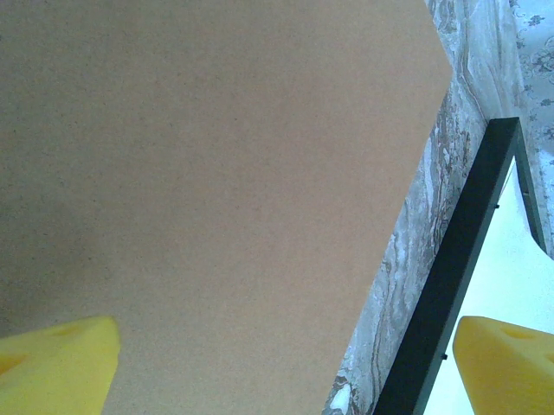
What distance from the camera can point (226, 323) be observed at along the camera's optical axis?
14.5 cm

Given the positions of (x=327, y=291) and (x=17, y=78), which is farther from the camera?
(x=327, y=291)

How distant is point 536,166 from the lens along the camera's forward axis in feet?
1.588

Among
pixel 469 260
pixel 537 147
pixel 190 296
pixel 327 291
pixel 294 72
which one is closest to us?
pixel 190 296

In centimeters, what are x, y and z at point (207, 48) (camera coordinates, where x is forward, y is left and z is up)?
(12.7, 2.8, 6.0)

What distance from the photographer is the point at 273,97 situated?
150 mm

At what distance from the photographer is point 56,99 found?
0.097 m

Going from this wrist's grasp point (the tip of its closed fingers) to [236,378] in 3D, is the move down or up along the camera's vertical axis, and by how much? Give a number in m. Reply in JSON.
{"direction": "down", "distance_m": 0.042}

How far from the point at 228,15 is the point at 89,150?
7.4cm

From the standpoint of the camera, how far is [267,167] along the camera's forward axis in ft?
0.499

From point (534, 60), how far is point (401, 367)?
1.243 ft

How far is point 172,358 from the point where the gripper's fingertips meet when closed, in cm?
6.1

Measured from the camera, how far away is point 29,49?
9.2 cm

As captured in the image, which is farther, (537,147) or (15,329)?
(537,147)

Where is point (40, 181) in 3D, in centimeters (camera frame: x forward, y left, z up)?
(9.6, 6.9, 0.8)

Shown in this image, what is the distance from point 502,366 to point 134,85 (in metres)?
0.128

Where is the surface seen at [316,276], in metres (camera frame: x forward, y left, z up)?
(0.183, -0.019, -0.037)

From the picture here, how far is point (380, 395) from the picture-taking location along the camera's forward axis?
0.245 meters

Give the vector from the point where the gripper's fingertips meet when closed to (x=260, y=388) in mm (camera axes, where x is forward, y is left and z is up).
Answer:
(70, 11, -52)

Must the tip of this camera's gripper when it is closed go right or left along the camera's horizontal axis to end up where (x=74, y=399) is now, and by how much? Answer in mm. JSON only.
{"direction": "left", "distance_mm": 48}

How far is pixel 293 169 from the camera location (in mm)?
163

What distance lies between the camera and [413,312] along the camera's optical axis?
268mm

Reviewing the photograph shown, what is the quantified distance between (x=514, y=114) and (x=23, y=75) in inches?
18.29

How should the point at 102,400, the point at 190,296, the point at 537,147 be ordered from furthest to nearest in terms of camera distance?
the point at 537,147 > the point at 190,296 > the point at 102,400

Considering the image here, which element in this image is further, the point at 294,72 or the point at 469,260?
the point at 469,260

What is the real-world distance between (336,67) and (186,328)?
0.144 metres

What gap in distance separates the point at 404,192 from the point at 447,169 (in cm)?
7.5
